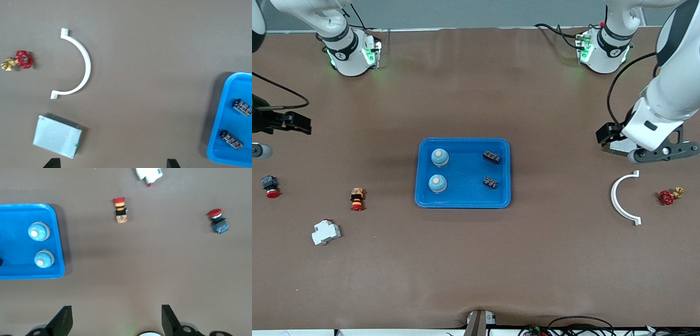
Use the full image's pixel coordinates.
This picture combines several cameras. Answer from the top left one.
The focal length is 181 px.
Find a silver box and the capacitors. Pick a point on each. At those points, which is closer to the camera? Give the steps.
Silver box: at (57, 136), depth ~ 52.6 cm
Capacitors: at (243, 106), depth ~ 47.4 cm
Compare the depths: 47.4 < 52.6
Answer: capacitors
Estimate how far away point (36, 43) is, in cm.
50.4
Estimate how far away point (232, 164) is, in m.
0.515
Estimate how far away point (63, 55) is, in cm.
50.7
